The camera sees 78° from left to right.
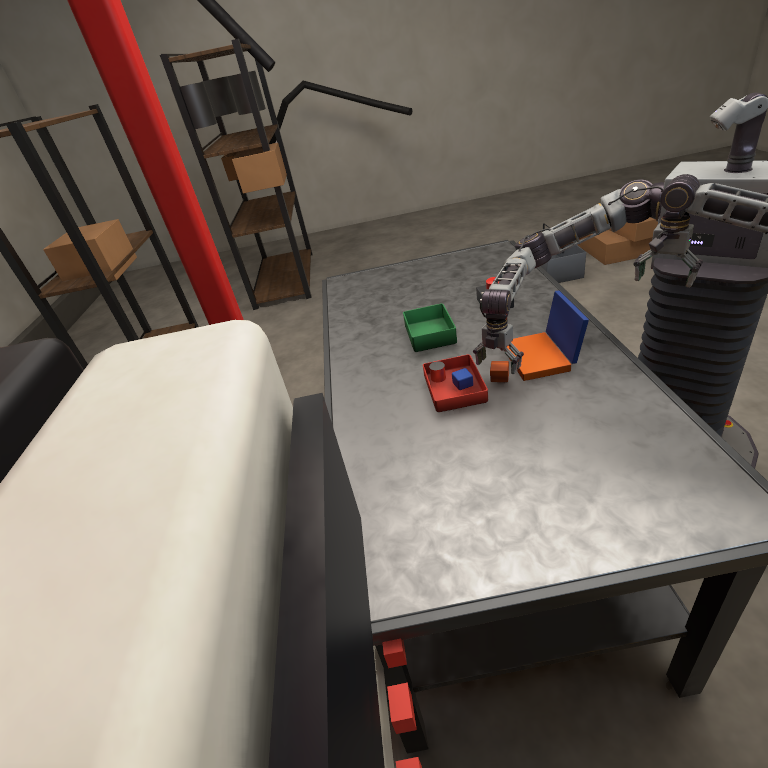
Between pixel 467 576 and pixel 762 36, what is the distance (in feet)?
24.37

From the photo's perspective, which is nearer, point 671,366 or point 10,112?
point 671,366

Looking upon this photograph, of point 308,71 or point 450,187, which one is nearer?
point 308,71

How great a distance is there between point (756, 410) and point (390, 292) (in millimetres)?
1953

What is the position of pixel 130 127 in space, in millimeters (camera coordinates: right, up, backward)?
(-668, 676, -1251)

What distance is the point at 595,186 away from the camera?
5.68m

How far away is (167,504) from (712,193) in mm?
1295

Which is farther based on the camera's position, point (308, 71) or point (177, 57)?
point (308, 71)

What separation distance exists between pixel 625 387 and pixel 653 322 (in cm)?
32.3

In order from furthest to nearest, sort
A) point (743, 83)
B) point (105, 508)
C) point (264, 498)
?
point (743, 83), point (264, 498), point (105, 508)

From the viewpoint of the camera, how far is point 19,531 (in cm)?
38.6

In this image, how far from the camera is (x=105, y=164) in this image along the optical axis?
5396 millimetres

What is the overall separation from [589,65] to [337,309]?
522.0 centimetres

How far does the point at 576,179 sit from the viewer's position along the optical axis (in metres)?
6.03

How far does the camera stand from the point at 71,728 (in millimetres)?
257

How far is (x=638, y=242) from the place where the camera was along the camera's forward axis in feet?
12.81

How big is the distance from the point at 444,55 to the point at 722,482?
5.57m

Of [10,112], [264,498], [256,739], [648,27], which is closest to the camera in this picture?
[256,739]

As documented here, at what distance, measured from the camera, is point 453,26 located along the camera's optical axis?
5.04 m

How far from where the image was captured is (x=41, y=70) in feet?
15.93

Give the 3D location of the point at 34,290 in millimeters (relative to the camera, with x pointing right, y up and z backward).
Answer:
(-2129, 570, -2890)

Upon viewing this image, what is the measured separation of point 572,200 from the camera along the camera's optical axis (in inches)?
213.31

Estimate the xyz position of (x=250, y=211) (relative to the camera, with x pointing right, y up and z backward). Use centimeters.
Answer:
(-129.9, 167.8, -461.7)
